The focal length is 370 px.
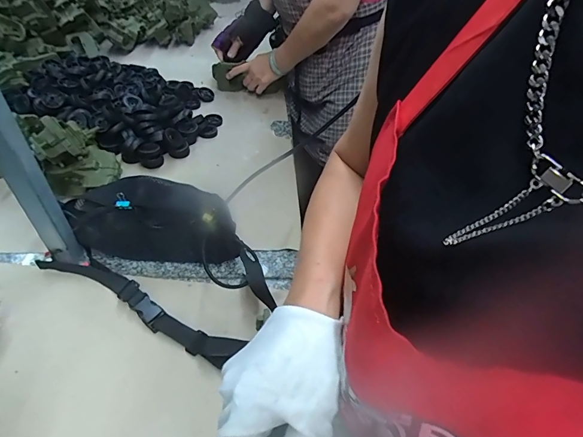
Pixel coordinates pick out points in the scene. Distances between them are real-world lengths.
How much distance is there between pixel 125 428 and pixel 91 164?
43.3 centimetres

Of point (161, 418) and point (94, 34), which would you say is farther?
point (94, 34)

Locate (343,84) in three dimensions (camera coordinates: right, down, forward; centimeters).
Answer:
(12.8, -33.0, 91.6)

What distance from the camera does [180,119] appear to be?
0.834 m

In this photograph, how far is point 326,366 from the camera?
0.791ft

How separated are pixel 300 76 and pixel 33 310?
2.466 ft

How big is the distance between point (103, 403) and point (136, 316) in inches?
4.53

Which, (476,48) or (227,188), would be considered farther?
(227,188)

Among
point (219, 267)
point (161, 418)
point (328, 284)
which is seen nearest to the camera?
point (328, 284)

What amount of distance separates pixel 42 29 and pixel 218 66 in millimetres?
480

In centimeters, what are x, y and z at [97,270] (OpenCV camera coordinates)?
(-28.8, 7.8, 55.0)

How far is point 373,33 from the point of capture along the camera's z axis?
846 mm

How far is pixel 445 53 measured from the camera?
191 millimetres

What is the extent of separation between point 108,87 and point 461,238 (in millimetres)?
900

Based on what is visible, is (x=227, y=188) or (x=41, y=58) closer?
(x=227, y=188)

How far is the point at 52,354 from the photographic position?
48.4 centimetres

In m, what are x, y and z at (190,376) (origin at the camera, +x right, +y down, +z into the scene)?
(-0.131, 0.204, 0.480)

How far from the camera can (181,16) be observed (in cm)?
117.7

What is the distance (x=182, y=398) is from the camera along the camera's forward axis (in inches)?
18.15

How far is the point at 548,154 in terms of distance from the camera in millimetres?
142

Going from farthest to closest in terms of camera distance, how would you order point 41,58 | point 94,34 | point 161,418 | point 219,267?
point 94,34 > point 41,58 > point 219,267 > point 161,418

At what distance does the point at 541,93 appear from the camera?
146mm

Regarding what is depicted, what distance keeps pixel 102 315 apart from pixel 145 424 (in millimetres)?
168
